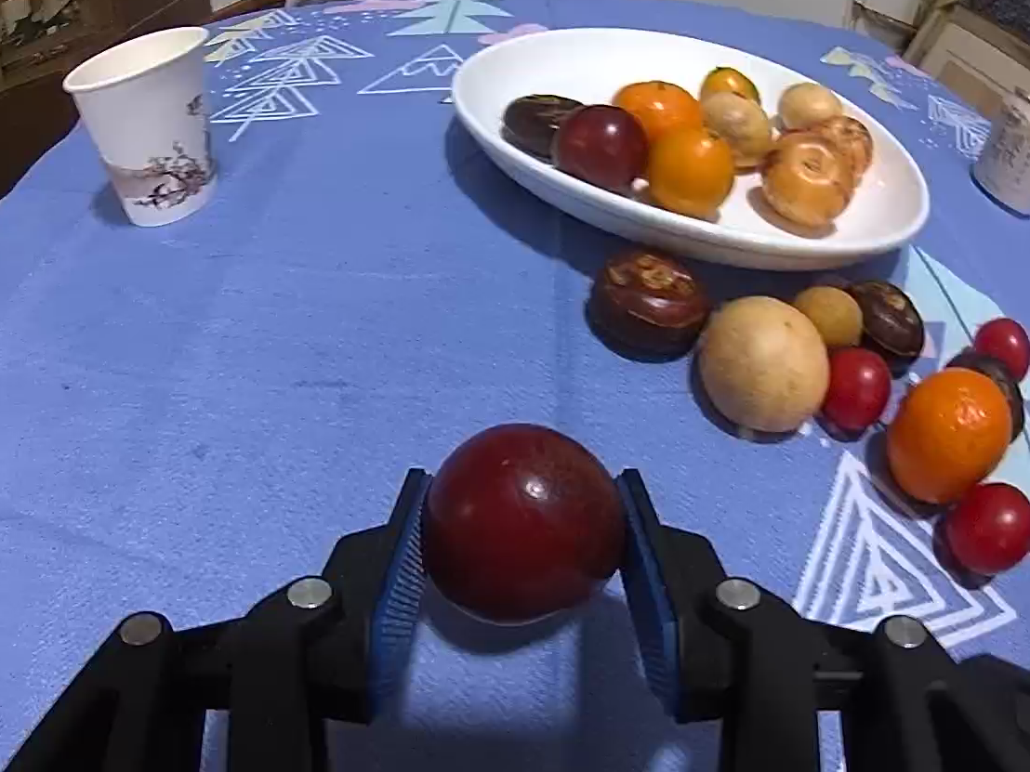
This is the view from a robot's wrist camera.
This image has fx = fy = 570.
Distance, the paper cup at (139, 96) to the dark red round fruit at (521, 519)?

The distance is about 0.230 m.

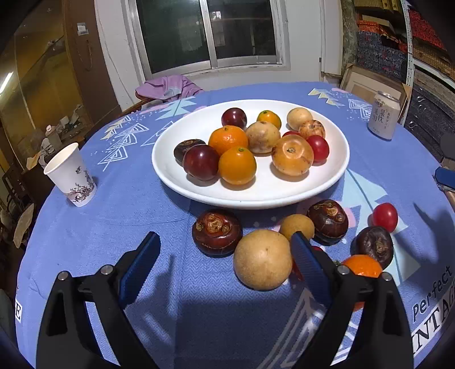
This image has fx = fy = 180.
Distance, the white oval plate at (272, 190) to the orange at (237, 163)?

The distance is about 0.046 m.

